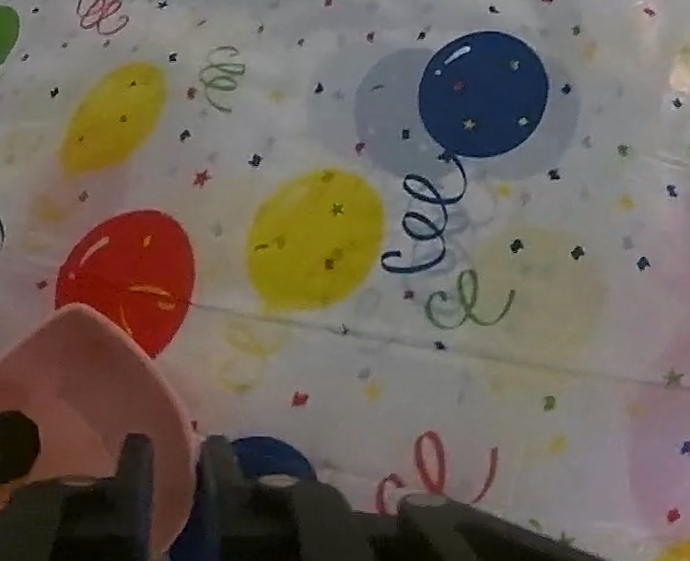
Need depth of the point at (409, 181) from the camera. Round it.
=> 8 in
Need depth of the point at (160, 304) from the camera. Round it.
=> 7 in
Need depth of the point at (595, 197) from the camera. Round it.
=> 7 in
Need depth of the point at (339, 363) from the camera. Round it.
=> 7 in
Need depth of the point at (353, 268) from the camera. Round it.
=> 7 in
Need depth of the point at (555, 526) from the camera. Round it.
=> 6 in
